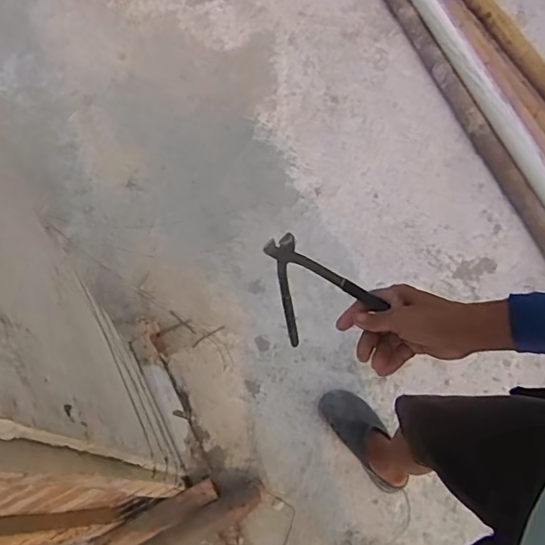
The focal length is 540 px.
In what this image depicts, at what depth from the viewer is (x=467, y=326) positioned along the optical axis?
0.541 metres

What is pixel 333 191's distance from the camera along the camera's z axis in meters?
1.580

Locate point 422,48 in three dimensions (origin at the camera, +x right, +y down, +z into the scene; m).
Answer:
(0.492, -0.735, 1.763)

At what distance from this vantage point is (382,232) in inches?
60.25

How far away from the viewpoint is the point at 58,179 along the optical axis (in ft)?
4.963

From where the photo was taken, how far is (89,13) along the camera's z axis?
69.60 inches

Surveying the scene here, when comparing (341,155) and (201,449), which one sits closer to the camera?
(201,449)

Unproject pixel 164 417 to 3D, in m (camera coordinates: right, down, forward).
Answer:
(-0.252, 0.338, 1.253)

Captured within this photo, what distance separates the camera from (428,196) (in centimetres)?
157.7

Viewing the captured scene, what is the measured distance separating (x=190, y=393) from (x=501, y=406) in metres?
0.794

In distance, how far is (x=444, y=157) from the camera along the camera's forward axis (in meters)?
1.610

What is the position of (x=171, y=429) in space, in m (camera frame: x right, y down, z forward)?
(-0.233, 0.364, 1.240)

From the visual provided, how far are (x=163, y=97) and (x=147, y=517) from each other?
1.197 m

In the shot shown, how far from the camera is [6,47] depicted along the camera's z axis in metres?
1.700

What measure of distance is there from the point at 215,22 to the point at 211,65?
0.173m

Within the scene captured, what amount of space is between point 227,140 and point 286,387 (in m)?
0.754

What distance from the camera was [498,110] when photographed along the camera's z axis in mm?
1615

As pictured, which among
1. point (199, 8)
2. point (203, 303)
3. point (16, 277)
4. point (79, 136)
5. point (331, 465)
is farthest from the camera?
point (199, 8)

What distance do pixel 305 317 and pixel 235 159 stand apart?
527 millimetres

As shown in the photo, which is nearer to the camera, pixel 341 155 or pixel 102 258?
pixel 102 258

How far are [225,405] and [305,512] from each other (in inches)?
12.14

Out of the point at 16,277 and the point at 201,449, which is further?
the point at 201,449

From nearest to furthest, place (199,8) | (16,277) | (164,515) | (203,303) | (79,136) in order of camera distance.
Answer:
(16,277)
(164,515)
(203,303)
(79,136)
(199,8)
